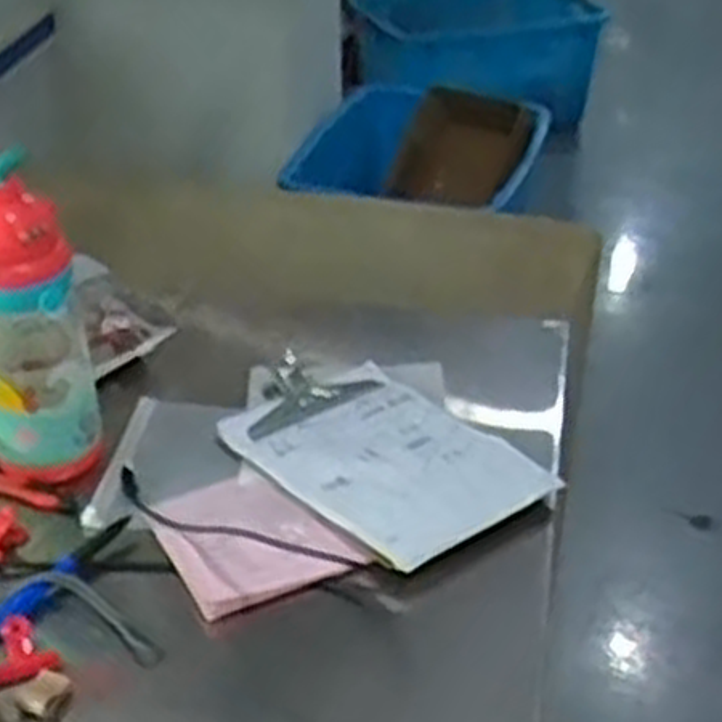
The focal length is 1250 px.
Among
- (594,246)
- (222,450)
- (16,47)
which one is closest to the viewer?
(222,450)

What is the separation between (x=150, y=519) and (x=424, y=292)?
3.220ft

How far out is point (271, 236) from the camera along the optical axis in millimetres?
1783

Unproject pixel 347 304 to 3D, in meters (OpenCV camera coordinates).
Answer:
(-0.019, -0.081, 1.812)

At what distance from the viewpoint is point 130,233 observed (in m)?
1.840

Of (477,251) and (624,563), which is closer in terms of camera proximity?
(477,251)

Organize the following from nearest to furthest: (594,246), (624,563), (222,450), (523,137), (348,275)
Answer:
1. (222,450)
2. (594,246)
3. (348,275)
4. (624,563)
5. (523,137)

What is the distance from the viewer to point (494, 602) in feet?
2.528

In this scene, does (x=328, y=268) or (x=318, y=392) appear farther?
(x=328, y=268)

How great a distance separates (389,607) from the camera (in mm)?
764

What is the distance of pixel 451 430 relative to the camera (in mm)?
868

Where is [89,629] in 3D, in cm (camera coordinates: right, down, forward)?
(-16.1, 15.9, 73.5)

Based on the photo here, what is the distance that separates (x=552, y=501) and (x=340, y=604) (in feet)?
0.536

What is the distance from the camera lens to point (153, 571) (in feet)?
2.533

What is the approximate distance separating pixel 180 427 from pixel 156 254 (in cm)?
98.8

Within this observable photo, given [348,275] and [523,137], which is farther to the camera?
[523,137]

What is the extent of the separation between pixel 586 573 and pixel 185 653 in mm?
1328

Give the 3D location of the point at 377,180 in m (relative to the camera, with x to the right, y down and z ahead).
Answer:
(0.039, -0.404, 2.851)

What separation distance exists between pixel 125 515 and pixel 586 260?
0.863m

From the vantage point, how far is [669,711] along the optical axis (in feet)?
6.283

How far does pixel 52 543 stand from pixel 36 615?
81 millimetres

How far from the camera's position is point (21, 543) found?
80.9cm

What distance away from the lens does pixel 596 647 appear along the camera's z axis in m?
1.933
